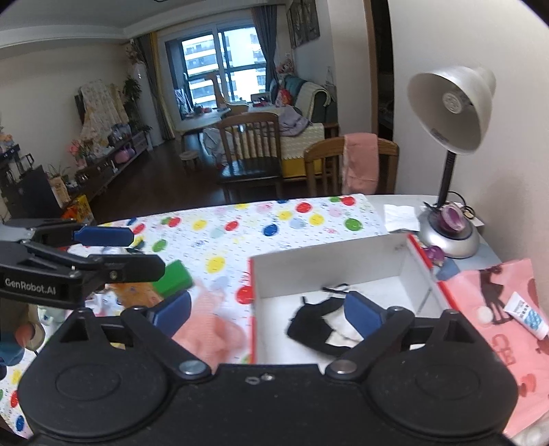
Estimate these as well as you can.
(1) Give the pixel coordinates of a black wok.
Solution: No black wok visible
(2) For this image, determine the depth of the spot at (266,30).
Solution: 3.576 meters
(3) Locate a pink cloth and estimate the distance from the camera (m).
Solution: (209,323), 0.329 meters
(4) Locate the dotted tablecloth and estimate the distance from the camera (m).
Solution: (275,220), 0.665 meters
